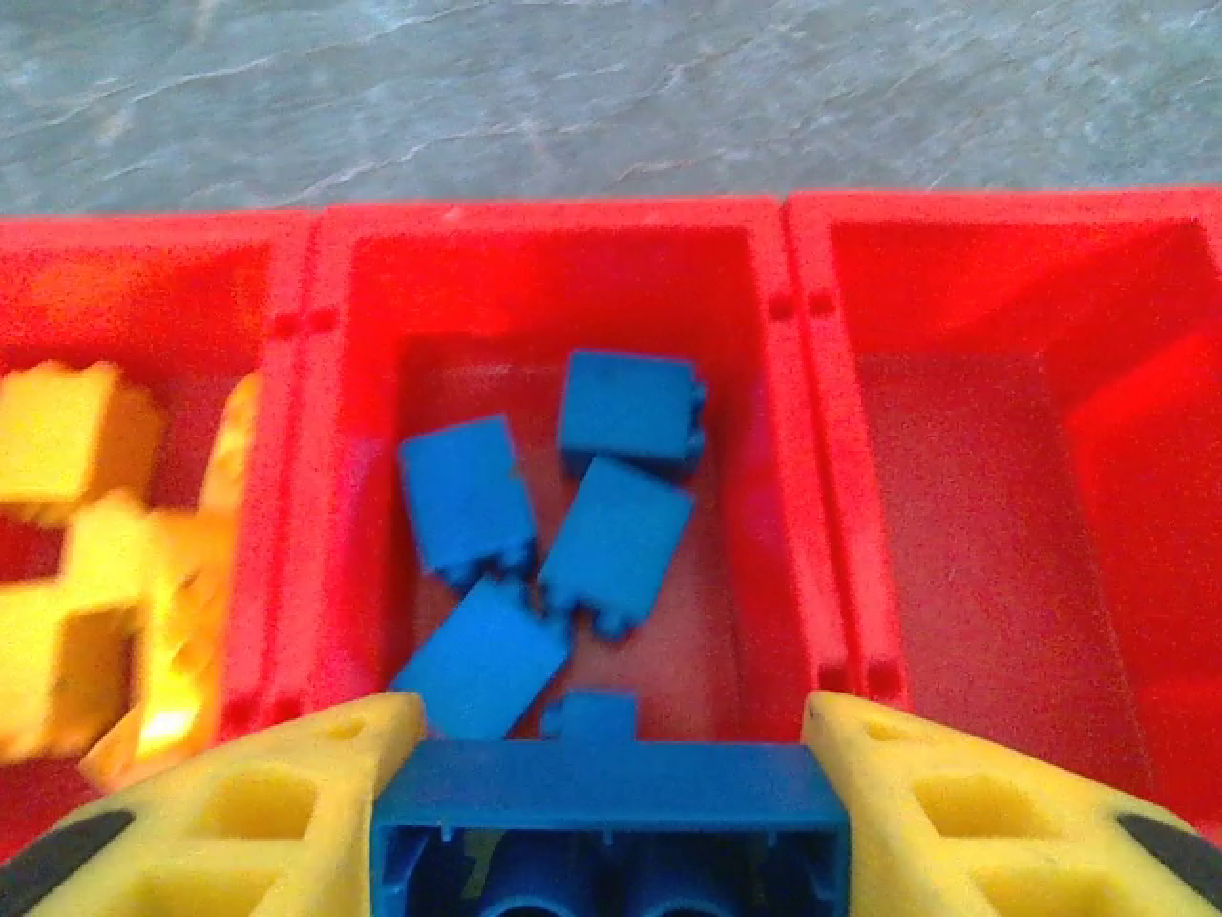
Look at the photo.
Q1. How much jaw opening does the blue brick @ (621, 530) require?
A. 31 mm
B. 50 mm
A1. A

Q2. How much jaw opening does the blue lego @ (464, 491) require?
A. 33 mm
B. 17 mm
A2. A

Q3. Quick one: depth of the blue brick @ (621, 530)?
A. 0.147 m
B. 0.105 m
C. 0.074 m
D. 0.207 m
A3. D

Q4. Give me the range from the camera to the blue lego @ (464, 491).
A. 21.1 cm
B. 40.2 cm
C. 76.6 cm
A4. A

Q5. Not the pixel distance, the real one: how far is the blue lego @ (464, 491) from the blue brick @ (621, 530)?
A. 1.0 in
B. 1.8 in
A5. B

